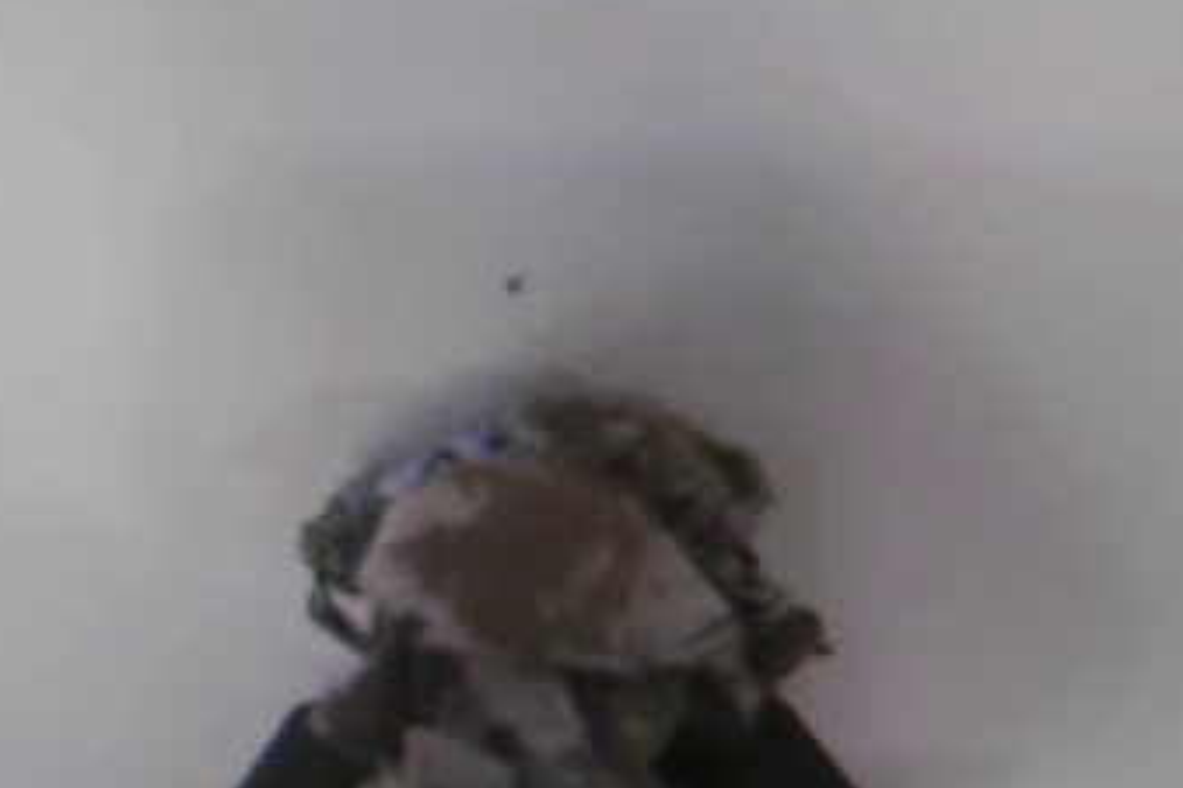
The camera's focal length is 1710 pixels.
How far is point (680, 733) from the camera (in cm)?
10.3
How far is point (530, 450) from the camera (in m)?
0.11
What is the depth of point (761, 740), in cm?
10.8
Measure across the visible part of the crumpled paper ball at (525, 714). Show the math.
True size ~ 2.8 cm
Edges: (328, 733), (771, 691)
Size in pixels = sqrt((771 - 328)**2 + (733 - 691)**2) = 445 px
